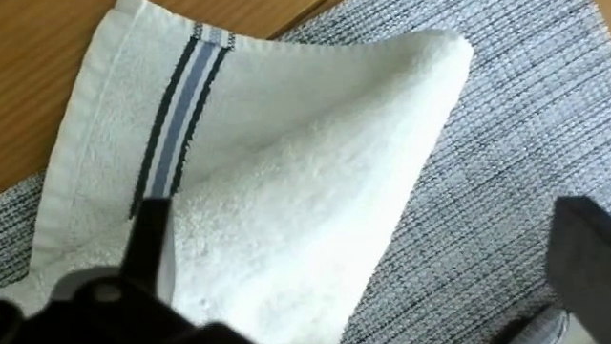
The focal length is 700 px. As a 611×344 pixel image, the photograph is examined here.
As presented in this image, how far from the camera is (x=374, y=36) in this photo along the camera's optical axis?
313mm

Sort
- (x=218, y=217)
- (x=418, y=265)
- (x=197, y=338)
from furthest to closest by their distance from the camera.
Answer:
(x=418, y=265), (x=218, y=217), (x=197, y=338)

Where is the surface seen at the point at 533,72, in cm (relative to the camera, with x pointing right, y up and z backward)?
(10.4, 4.7, -33.5)

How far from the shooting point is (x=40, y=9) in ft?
0.916

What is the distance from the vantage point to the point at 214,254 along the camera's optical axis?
0.272 m

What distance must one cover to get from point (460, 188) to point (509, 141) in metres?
0.032

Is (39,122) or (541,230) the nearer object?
(39,122)

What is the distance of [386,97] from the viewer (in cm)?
27.9

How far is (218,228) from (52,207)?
0.073 m

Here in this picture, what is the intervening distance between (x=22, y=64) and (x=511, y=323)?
0.250 metres

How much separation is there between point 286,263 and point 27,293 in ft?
0.355

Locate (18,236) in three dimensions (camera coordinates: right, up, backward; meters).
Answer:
(-0.121, -0.027, -0.285)

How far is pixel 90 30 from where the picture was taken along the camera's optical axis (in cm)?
28.5

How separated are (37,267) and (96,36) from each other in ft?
0.329

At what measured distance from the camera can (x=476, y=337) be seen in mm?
340

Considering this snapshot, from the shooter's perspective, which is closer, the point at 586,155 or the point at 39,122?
the point at 39,122

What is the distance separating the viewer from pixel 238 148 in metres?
0.301

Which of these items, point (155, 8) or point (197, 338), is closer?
point (197, 338)

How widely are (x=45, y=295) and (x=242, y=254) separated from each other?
86mm

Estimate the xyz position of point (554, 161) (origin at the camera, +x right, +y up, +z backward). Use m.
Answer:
(0.115, 0.006, -0.342)

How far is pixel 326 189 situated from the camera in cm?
27.5

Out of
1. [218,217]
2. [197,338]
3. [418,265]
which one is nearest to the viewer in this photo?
[197,338]

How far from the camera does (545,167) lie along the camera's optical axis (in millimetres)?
341
